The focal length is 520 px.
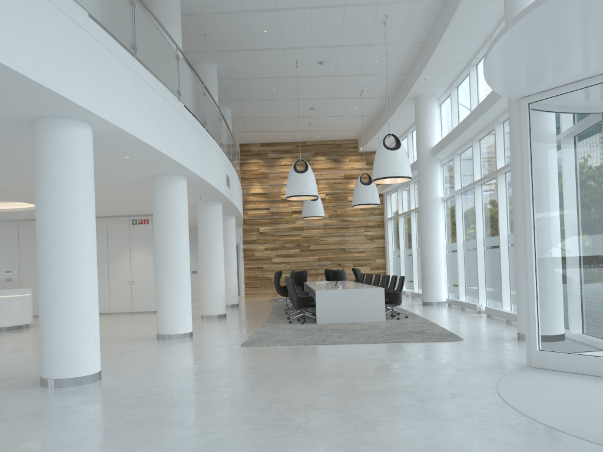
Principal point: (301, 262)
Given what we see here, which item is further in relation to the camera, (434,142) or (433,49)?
(434,142)

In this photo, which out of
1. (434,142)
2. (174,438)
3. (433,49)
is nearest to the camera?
(174,438)

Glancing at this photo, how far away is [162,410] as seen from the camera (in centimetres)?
479

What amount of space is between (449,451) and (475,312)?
9.65 m

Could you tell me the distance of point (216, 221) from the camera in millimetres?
13677

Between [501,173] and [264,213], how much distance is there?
41.9 ft

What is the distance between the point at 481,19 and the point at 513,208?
4.75 m

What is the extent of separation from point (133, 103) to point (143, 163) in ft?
6.09

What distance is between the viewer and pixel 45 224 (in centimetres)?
597

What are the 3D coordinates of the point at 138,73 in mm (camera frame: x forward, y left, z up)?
(7187, 2241, 2601)

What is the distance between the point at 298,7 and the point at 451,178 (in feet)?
22.4

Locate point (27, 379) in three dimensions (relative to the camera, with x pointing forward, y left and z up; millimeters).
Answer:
(6499, 3412, -1459)

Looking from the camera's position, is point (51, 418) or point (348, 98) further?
point (348, 98)

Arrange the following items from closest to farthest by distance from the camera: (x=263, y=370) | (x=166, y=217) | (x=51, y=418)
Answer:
(x=51, y=418), (x=263, y=370), (x=166, y=217)

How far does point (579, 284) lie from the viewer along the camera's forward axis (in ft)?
18.4

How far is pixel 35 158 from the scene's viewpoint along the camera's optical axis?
6.05 metres

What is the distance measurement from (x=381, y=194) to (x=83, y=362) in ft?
59.4

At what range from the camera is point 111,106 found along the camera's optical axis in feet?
20.7

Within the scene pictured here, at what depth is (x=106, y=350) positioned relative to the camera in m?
8.70

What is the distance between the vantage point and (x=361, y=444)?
369 cm

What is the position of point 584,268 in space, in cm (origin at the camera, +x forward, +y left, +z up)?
(557, -302, -7)

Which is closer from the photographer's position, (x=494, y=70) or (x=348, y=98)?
(x=494, y=70)

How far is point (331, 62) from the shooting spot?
13976mm
